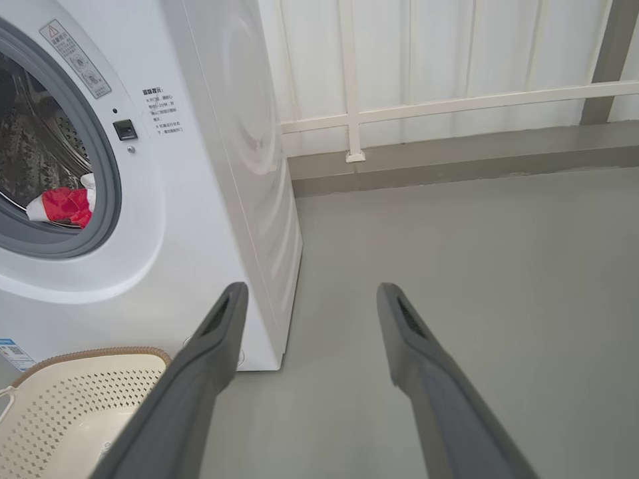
<question>How far is the spot at pixel x=496, y=205 from me, looking through this camera?</question>
<answer>92.7 centimetres</answer>
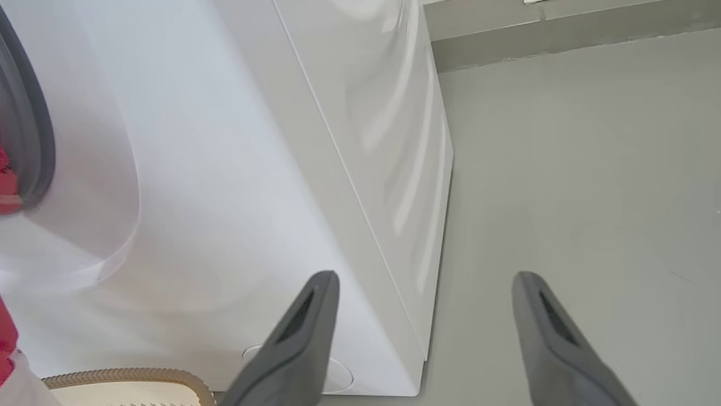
<question>How far is the spot at pixel x=36, y=108 from me, looking through this camera?</question>
<answer>27.3 centimetres</answer>
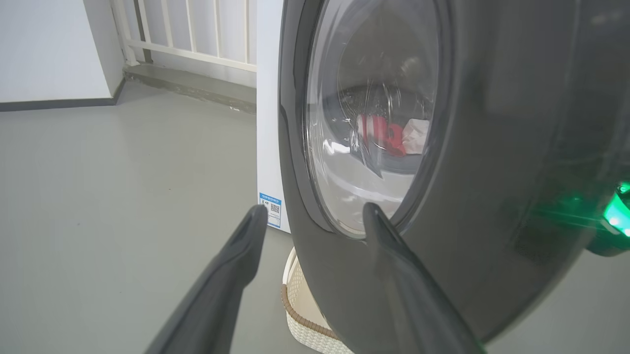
<question>How far is the spot at pixel x=100, y=34 from me, looking through this camera?</question>
<answer>122.0 centimetres</answer>
